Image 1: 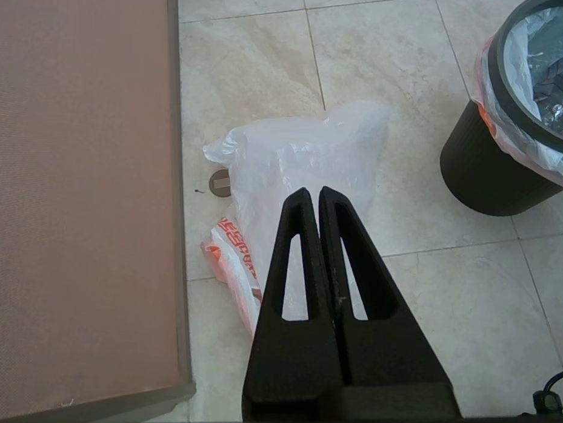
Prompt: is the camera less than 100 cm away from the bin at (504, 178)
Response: yes

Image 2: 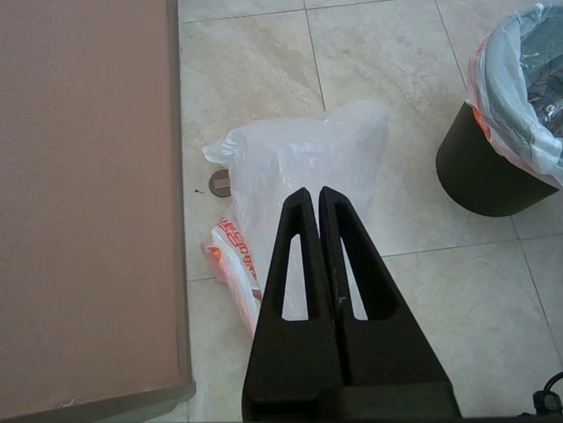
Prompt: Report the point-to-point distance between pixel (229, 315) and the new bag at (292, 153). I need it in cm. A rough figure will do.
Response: approximately 29 cm

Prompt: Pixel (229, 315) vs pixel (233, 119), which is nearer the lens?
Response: pixel (229, 315)

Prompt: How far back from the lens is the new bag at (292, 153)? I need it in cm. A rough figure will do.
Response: approximately 60 cm

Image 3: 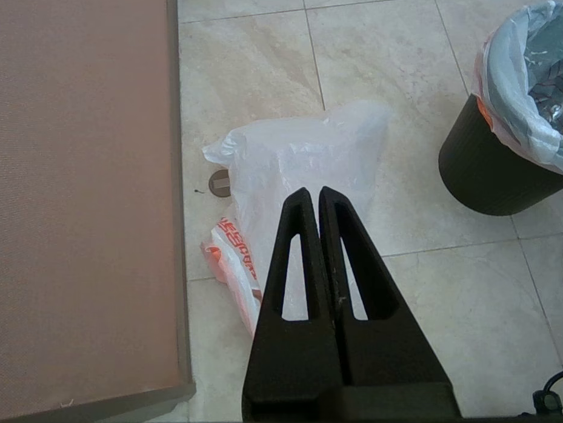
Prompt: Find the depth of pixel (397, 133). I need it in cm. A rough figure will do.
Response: approximately 81 cm

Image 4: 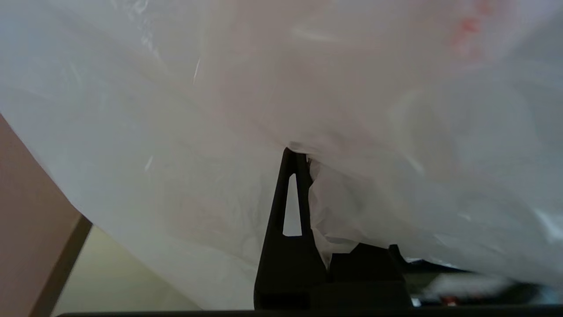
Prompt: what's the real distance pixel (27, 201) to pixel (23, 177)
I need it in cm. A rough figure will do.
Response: approximately 3 cm

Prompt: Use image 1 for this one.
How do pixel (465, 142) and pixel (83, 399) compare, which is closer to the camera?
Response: pixel (83, 399)

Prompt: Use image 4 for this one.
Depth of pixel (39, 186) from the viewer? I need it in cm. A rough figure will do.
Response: approximately 35 cm

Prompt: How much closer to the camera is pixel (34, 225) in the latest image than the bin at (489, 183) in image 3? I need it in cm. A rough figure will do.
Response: 30 cm

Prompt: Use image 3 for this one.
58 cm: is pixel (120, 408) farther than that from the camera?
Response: no

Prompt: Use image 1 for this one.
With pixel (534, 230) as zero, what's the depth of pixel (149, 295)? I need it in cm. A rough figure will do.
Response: approximately -21 cm

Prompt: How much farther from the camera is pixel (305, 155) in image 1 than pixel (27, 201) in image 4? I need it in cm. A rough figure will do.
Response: 27 cm

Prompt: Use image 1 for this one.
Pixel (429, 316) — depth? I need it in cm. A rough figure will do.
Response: approximately 67 cm

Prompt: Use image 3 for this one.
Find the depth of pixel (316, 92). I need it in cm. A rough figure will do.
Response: approximately 86 cm

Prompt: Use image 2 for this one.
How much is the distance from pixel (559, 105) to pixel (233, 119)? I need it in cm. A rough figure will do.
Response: approximately 58 cm

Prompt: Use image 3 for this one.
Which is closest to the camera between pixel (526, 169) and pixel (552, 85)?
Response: pixel (526, 169)

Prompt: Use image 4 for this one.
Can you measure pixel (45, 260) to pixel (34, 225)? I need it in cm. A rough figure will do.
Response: approximately 5 cm

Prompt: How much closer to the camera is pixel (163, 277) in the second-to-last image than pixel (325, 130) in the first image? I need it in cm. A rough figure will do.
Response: 9 cm

